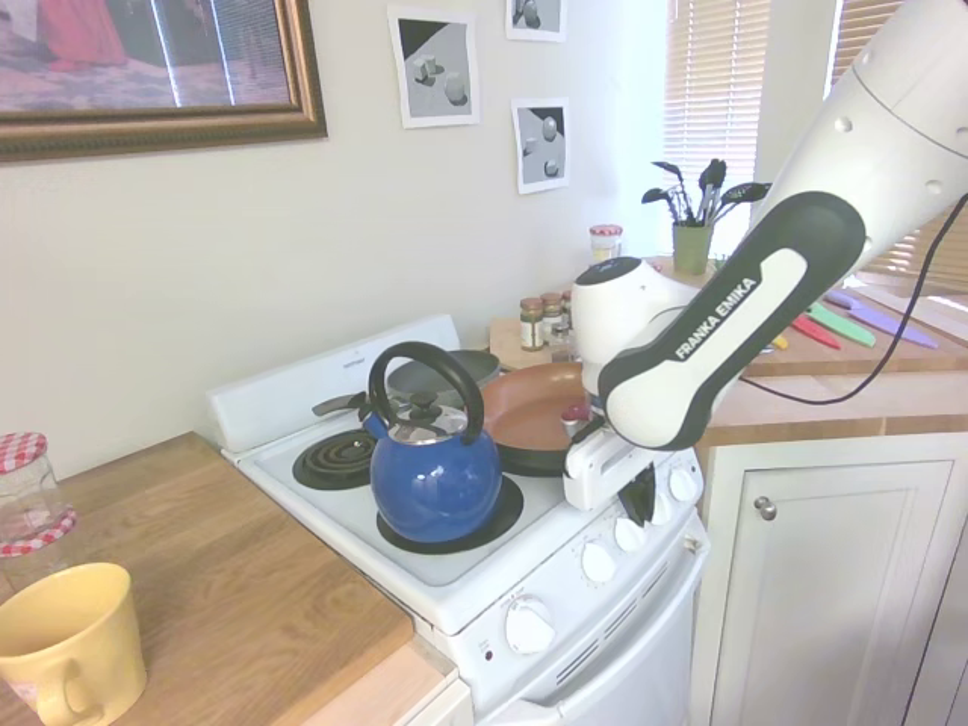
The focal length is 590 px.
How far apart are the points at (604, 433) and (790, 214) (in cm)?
32.7
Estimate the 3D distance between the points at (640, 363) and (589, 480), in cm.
19.8
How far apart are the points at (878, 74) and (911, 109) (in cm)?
3.0
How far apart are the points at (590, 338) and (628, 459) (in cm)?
16.3
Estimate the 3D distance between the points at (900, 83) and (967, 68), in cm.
3.0
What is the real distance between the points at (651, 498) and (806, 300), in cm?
40.1
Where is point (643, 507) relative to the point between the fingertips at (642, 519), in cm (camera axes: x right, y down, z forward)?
-0.5, -2.2, -2.7
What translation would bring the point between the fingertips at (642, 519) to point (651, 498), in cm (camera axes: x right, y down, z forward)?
0.5, -3.2, -2.2
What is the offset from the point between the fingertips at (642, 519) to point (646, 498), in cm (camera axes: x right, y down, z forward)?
-0.2, -3.3, -2.8
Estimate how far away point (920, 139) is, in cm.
34.5
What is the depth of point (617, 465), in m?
0.66
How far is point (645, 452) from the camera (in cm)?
68.8
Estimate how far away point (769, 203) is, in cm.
40.3
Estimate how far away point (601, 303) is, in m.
0.57
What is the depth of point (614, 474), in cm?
66.1
